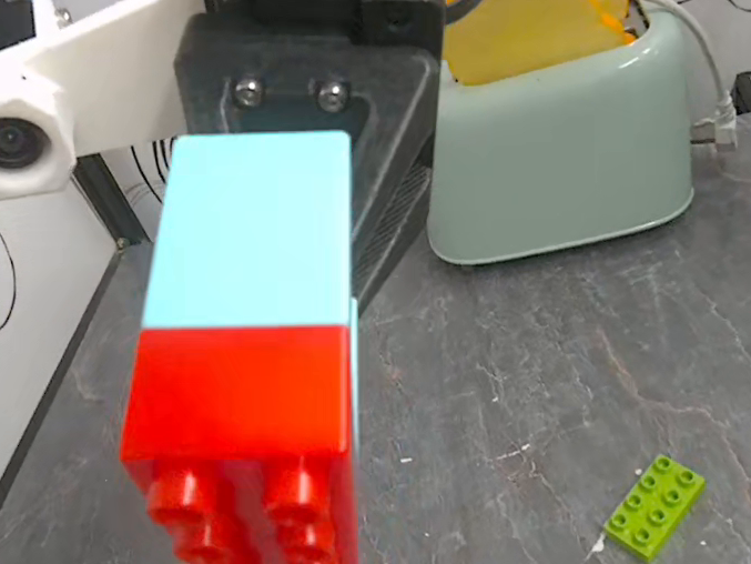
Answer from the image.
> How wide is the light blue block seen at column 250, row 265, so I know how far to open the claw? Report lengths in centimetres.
3.1
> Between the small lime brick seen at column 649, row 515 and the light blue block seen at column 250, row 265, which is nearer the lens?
light blue block
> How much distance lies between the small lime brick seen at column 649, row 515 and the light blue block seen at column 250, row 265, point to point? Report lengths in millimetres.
430
